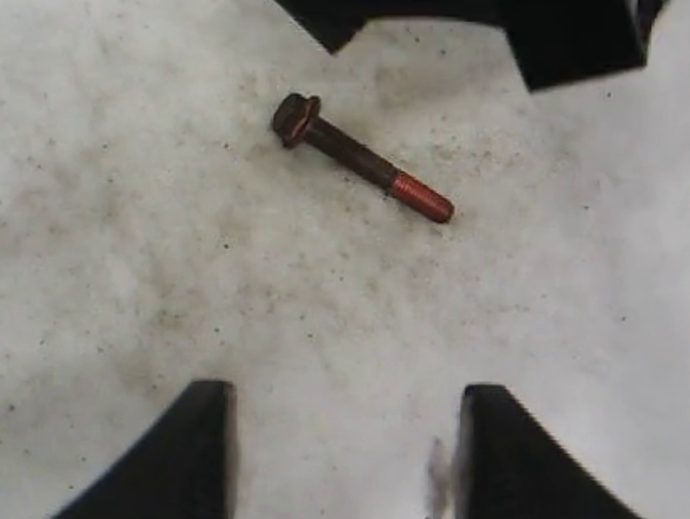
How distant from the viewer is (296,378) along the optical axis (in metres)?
0.263

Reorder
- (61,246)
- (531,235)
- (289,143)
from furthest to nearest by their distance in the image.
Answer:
(531,235)
(289,143)
(61,246)

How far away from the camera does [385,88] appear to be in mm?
307

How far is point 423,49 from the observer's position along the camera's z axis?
321mm

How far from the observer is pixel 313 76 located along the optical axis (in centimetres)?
29.3

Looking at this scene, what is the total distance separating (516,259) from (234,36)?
0.133 metres

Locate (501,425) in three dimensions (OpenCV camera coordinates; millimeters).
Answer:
(19, 20, 104)

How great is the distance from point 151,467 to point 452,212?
220 mm

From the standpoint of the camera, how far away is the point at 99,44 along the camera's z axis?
25.8cm

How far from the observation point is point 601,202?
0.345 metres

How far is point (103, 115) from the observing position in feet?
0.830

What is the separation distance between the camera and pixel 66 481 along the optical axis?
8.84 inches

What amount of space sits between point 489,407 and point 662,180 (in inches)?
11.28

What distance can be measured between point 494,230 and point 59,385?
0.166 m

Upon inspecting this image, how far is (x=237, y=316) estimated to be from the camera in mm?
259

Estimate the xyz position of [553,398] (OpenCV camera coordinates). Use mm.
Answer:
(76, 51, 308)

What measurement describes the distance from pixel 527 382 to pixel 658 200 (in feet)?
0.371

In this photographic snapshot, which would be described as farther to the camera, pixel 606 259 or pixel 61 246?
pixel 606 259

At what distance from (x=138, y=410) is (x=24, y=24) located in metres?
0.121

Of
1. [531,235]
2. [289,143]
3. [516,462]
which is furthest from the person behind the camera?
[531,235]

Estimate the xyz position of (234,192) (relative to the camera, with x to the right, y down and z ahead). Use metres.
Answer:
(-0.036, -0.022, 0.268)

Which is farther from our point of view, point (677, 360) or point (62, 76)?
point (677, 360)

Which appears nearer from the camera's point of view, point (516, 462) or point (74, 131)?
point (516, 462)
